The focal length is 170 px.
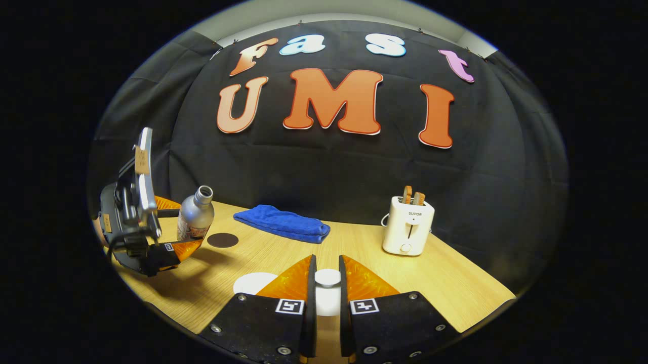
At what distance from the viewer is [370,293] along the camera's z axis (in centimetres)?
7.9

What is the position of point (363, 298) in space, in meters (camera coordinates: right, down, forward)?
(0.023, 0.078, 0.074)

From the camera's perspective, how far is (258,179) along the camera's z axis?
650 mm

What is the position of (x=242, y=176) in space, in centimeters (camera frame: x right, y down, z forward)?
(-37.0, -4.8, 65.8)

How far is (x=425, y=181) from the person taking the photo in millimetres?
522

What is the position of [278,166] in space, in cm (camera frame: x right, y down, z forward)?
(-18.6, -9.1, 62.4)

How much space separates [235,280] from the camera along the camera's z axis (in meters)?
0.24

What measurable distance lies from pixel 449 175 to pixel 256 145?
787mm

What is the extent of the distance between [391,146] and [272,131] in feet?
1.51

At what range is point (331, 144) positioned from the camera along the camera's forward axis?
568mm

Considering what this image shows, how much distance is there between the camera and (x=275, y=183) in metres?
0.64

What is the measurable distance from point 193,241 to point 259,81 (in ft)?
2.50

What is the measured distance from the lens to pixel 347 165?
57.6 centimetres

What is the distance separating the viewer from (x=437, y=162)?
1.601ft

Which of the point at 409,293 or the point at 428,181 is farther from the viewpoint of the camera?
the point at 428,181

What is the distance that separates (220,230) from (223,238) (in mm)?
70

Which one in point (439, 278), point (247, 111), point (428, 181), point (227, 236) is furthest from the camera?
point (247, 111)

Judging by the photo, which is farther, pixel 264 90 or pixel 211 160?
pixel 211 160

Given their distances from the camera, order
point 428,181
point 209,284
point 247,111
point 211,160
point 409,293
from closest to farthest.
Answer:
point 409,293 < point 209,284 < point 428,181 < point 247,111 < point 211,160

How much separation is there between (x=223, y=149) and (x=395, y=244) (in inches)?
32.14

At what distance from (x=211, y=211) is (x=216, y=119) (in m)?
0.68

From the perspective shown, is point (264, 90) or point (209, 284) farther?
point (264, 90)

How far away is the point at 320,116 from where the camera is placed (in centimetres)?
54.9
